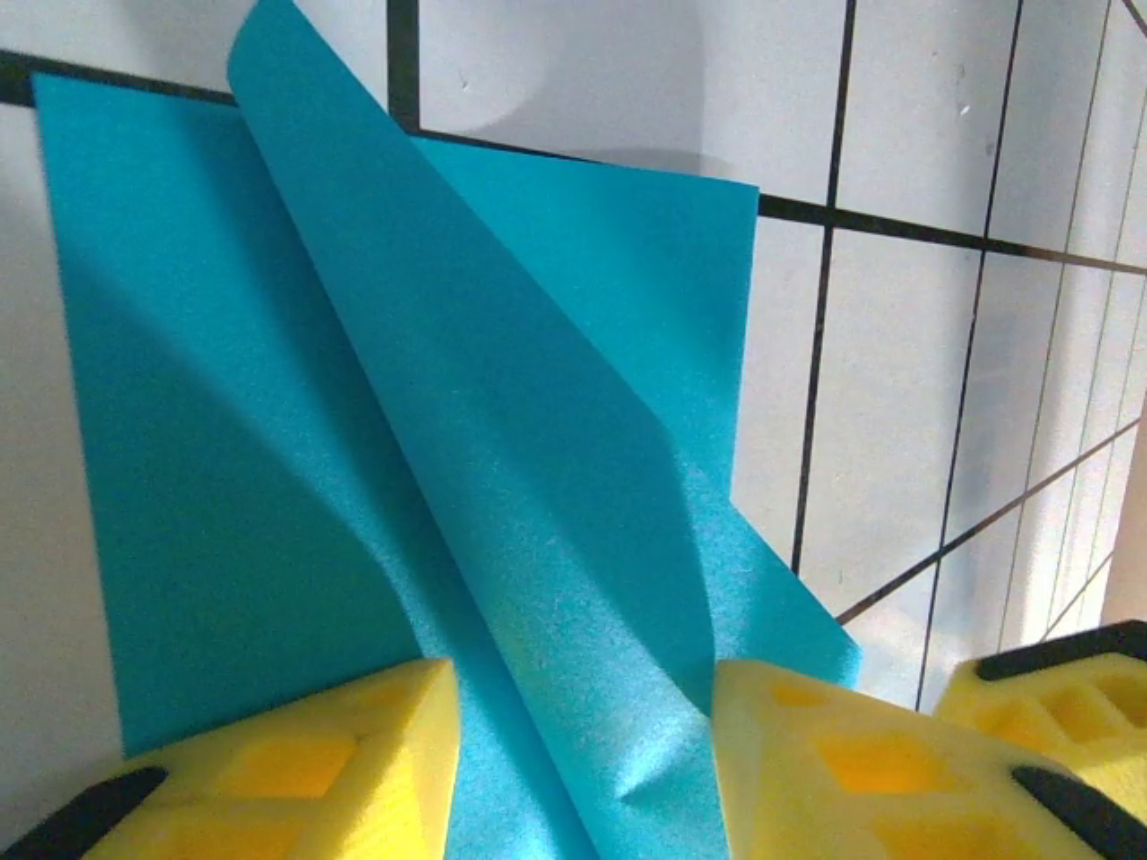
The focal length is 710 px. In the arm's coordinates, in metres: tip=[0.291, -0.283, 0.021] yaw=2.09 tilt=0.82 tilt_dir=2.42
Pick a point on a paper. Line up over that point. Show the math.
Paper: pixel (540, 533)
Spot straight below the gripper: (580, 692)
Offset right in the image: about -0.006 m
Offset up in the image: about 0.023 m
Image right, in the arm's axes = (cos(yaw), sin(yaw)) = (cos(2.09), sin(2.09)) = (-0.496, 0.868)
Image up, in the arm's axes = (-sin(yaw), cos(yaw)) = (-0.868, -0.496)
Move = offset right * image right + offset up * image up = -0.006 * (-0.496, 0.868) + 0.023 * (-0.868, -0.496) = (-0.017, -0.017) m
Goal = tip + move = (0.291, -0.283) + (-0.017, -0.017) = (0.274, -0.300) m
Length of the move = sqrt((-0.017)^2 + (-0.017)^2) = 0.024 m
Lined up to begin with (within 0.02 m)? 0.024 >= 0.02, so no
